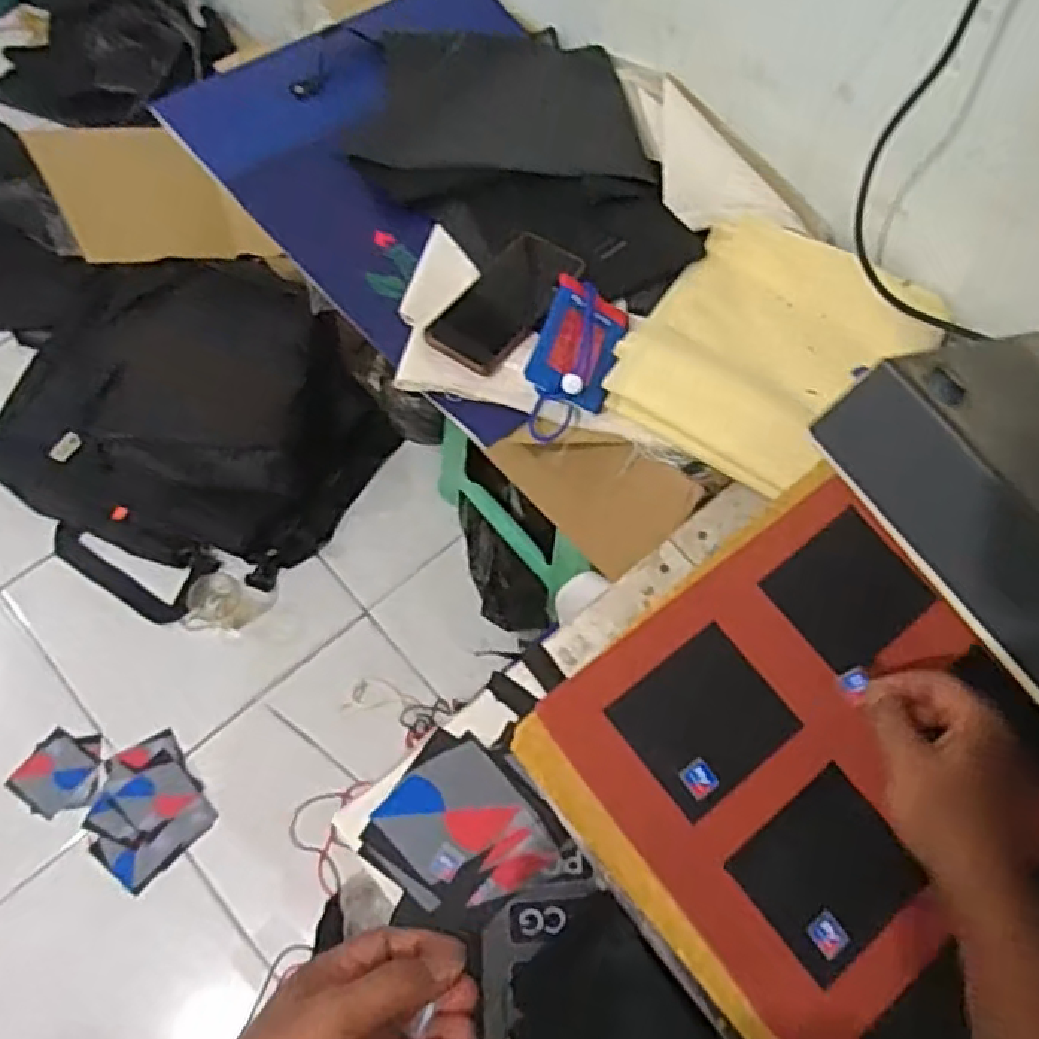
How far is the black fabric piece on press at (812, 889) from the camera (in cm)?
51.8
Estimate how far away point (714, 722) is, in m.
0.54
